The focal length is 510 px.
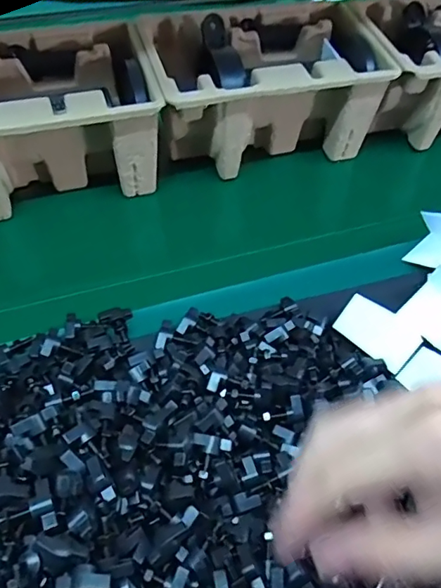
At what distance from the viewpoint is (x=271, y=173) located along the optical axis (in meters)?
0.56

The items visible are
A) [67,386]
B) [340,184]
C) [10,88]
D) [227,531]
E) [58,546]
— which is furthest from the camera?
[340,184]

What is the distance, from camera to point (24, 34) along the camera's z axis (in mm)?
480

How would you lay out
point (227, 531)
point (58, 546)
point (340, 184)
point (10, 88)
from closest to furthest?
point (58, 546)
point (227, 531)
point (10, 88)
point (340, 184)

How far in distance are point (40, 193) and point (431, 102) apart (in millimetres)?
400

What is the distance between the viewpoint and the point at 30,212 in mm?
514

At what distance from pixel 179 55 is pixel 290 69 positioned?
0.393 feet

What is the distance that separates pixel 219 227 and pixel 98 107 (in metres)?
0.19

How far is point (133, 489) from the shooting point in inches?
11.63

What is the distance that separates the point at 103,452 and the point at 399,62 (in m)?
0.42

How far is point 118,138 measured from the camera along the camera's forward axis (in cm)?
44.8

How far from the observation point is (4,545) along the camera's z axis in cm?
25.9

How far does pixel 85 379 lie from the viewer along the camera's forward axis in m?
0.37

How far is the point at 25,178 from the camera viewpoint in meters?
0.50

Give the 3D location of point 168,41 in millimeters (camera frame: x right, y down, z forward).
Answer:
(-51, -250, 504)

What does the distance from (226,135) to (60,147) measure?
153 millimetres

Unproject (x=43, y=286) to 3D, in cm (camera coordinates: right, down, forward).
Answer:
(-18.7, -0.7, 54.5)

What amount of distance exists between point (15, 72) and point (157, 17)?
14.5 cm

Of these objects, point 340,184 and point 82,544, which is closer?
point 82,544

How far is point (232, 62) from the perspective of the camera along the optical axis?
46.9 centimetres

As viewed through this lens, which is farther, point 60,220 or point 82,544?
point 60,220

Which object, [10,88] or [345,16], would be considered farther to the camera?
[345,16]

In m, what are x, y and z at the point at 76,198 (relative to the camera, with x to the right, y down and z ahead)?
(-0.145, -0.096, 0.518)
